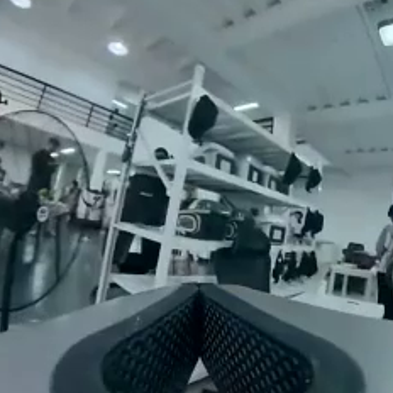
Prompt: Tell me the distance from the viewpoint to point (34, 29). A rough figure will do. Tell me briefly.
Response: From the viewpoint of this photo, point (34, 29) is 5.2 m away.

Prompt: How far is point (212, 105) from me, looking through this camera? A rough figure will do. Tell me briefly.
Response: From the lens, point (212, 105) is about 1.3 m away.

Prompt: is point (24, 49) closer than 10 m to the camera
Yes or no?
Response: yes

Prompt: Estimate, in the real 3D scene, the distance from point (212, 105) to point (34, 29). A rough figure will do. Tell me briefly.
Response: Between point (212, 105) and point (34, 29), the distance is 7.0 m.

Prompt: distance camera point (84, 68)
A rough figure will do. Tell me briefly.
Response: The distance between the lens and point (84, 68) is 6.4 m.

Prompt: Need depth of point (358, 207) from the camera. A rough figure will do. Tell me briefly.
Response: Point (358, 207) has a depth from the camera of 5.3 m.

